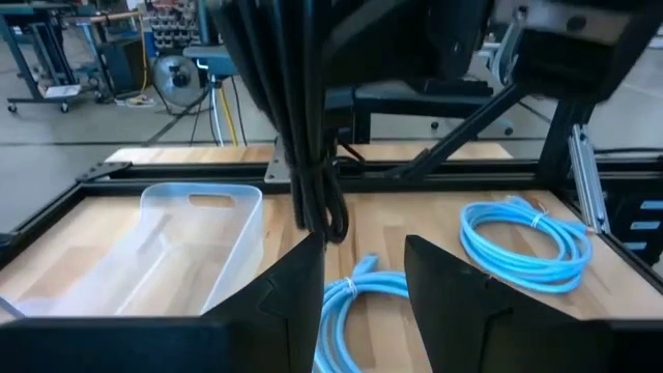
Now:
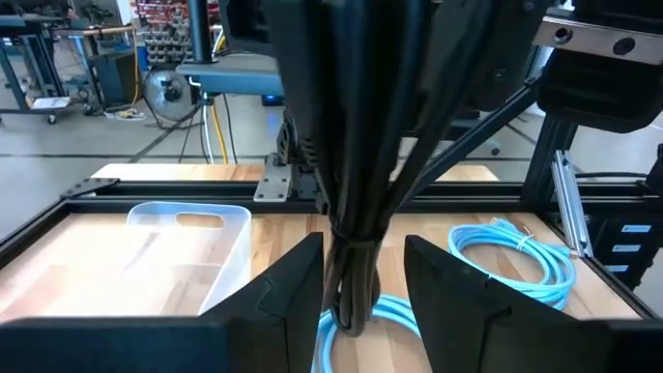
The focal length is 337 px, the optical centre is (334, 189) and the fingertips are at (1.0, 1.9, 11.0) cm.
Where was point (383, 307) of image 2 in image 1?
[394, 283]
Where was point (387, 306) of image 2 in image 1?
[398, 282]
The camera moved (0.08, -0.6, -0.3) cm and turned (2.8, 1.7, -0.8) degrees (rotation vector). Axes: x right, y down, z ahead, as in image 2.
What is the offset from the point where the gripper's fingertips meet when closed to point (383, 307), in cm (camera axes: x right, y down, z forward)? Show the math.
In image 1: (394, 283)
Lens distortion: small
With the camera's turn undone = (394, 283) rotated by (-2.8, -1.7, 0.8) degrees = (383, 301)
Disparity in y = 301 − 307 = -6 px, too small to triangulate
Depth ≈ 34.0 cm
Right of the camera = (x − centre x) × depth ÷ focal length = (383 − 334) × 34.0 ÷ 337 = 4.9 cm
Down from the camera = (y − centre y) × depth ÷ focal length = (307 − 189) × 34.0 ÷ 337 = 11.9 cm
From the fingertips = (right, down, depth) − fingertips = (4.9, 11.9, 34.0) − (1.0, 1.9, 11.0) = (3.9, 10.0, 23.0) cm
If I closed now, would that point be between the fingertips? no
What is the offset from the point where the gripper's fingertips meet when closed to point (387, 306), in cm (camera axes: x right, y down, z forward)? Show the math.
In image 1: (398, 282)
Lens distortion: small
With the camera's turn undone = (398, 282) rotated by (-2.8, -1.7, 0.8) degrees = (387, 300)
Disparity in y = 300 − 306 = -6 px, too small to triangulate
Depth ≈ 33.9 cm
Right of the camera = (x − centre x) × depth ÷ focal length = (387 − 334) × 33.9 ÷ 337 = 5.3 cm
Down from the camera = (y − centre y) × depth ÷ focal length = (306 − 189) × 33.9 ÷ 337 = 11.8 cm
From the fingertips = (right, down, depth) − fingertips = (5.3, 11.8, 33.9) − (1.0, 1.9, 11.0) = (4.3, 9.9, 22.9) cm
If I closed now, would that point be between the fingertips? no
